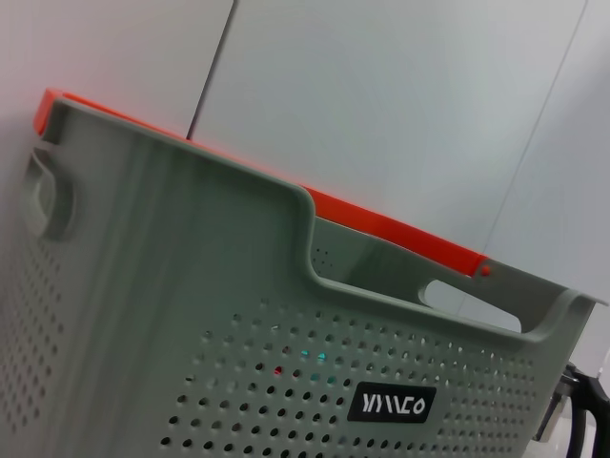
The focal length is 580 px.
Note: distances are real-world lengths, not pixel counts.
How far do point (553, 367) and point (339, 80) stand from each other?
312 millimetres

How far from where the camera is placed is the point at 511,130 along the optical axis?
69.4 cm

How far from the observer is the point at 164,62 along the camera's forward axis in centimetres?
46.0

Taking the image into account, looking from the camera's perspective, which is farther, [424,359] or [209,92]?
[209,92]

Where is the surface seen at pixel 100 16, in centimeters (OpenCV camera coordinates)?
(-14.5, -15.8, 42.8)

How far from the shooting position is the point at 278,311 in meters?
0.267

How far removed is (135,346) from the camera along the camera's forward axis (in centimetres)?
24.5

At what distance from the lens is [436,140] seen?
0.634 metres

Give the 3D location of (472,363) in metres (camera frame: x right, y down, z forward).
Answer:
(0.101, 0.076, 0.340)

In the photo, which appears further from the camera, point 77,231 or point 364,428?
point 364,428

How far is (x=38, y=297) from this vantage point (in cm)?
30.3

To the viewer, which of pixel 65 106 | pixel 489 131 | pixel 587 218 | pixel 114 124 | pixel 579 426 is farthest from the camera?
pixel 587 218

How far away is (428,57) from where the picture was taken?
600mm

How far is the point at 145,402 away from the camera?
0.250 m

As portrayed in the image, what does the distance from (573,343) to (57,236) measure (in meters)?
0.326

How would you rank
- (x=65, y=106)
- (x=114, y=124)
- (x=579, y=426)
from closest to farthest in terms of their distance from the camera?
(x=114, y=124), (x=65, y=106), (x=579, y=426)

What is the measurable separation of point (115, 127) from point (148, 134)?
23mm

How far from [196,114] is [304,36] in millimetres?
123

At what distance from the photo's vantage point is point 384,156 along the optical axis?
60.2cm

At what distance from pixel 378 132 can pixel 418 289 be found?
16.4 centimetres

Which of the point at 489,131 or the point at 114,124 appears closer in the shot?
the point at 114,124

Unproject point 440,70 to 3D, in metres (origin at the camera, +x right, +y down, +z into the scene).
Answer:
(0.149, -0.171, 0.613)

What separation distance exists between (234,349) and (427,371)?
11.8 cm
